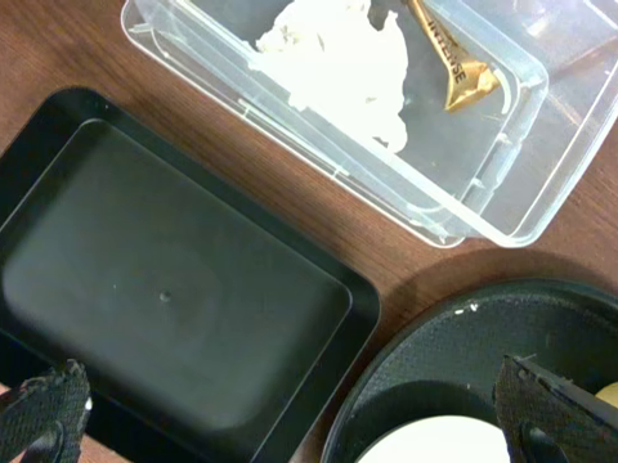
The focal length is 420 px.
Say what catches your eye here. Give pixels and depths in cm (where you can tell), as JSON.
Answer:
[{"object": "napkin", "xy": [340, 58], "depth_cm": 31.6}, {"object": "wrapper", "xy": [453, 63], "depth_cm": 33.2}, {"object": "clear tub", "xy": [489, 211]}, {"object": "shallow black tray", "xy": [166, 296], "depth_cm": 30.9}]

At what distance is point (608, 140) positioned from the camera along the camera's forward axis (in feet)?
1.292

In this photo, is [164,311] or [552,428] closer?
[552,428]

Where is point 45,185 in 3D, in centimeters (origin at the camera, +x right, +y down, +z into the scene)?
(-19.3, -3.3, 29.8)

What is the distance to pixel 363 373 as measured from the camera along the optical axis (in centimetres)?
31.8

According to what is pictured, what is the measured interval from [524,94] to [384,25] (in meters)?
0.141

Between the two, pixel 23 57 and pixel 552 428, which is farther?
pixel 23 57

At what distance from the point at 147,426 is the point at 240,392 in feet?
0.232

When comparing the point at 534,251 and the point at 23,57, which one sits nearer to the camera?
the point at 23,57

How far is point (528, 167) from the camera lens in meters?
0.303

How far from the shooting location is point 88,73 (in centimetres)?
30.9

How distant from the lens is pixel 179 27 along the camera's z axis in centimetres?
27.7

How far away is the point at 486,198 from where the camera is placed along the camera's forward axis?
1.125ft

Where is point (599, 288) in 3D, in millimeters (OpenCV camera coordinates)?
(263, 52, 383)

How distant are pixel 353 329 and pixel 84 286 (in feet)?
0.665

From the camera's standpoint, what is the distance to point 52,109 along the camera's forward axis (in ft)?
0.909

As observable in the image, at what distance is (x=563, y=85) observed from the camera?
13.08 inches

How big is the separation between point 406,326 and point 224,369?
0.144 meters
